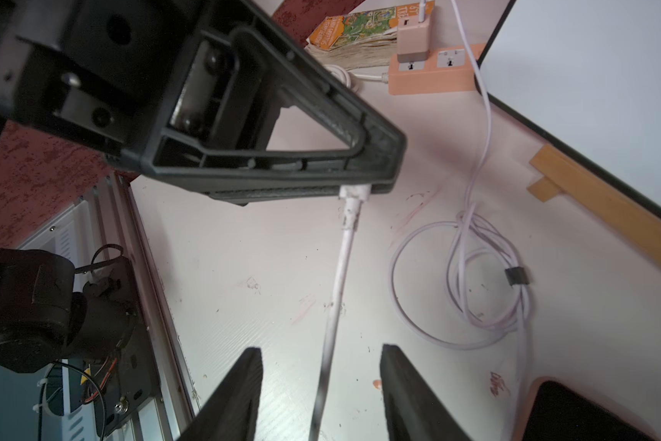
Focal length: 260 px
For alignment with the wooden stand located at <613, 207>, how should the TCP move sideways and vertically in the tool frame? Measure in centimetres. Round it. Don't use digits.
Right by twenty-two centimetres and up by one centimetre.
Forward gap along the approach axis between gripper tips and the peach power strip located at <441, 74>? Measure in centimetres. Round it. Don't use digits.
Thirty-three centimetres.
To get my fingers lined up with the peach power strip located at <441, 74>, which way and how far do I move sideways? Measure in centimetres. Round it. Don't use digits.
Right by sixteen centimetres.
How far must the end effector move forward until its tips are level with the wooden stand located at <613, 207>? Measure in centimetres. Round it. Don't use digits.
Twelve centimetres.
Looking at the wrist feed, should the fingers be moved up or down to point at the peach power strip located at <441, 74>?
Up.
